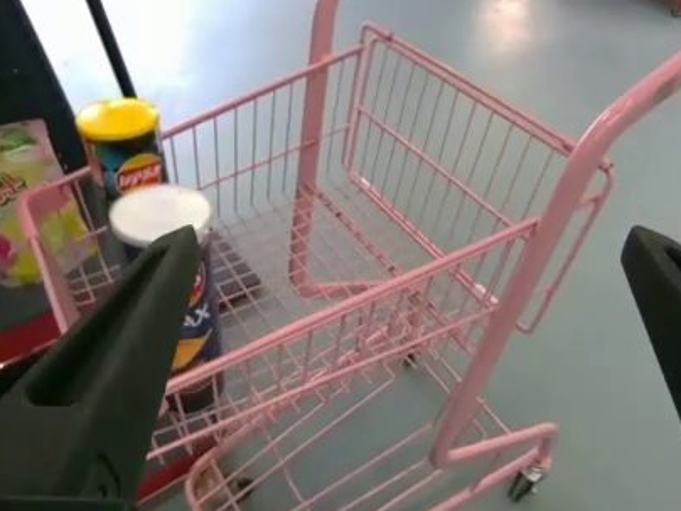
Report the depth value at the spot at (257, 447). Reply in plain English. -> Seen from the camera, the spot at (257, 447) lies at a depth of 104.9 centimeters.
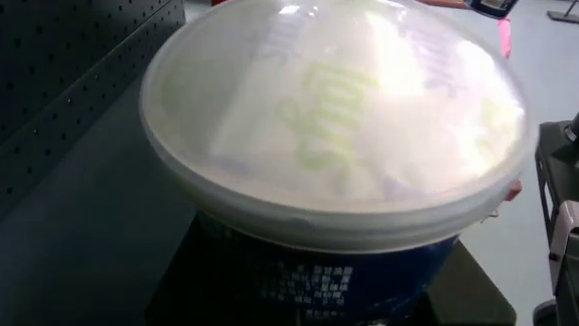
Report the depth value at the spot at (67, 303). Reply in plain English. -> Seen from the camera, the spot at (67, 303) lies at a depth of 22.1 centimeters.
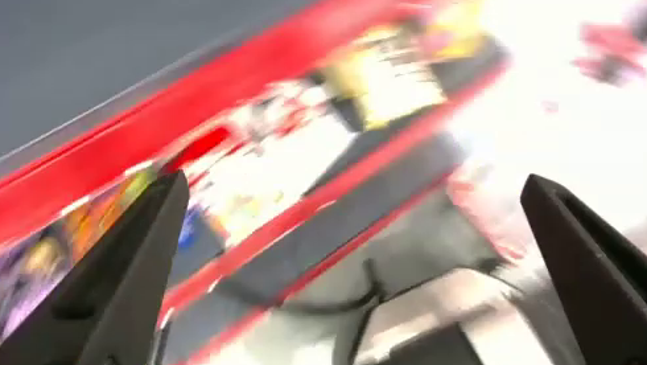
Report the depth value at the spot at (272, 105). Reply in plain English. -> Seen from the camera, the spot at (272, 105) lies at a depth of 68.6 centimeters.
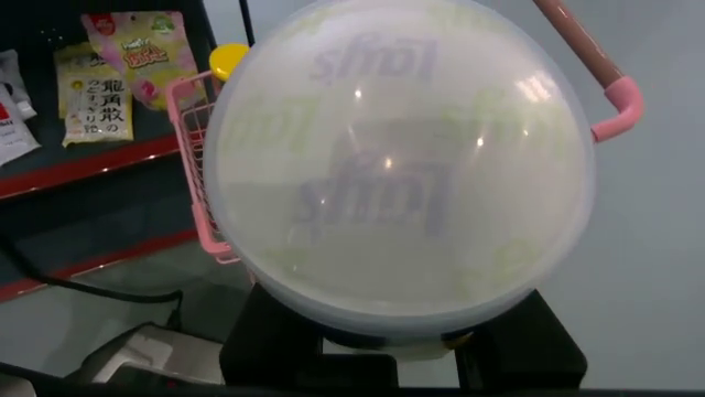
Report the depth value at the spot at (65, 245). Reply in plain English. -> Seen from the camera, the spot at (65, 245) lies at a depth of 106.8 centimeters.
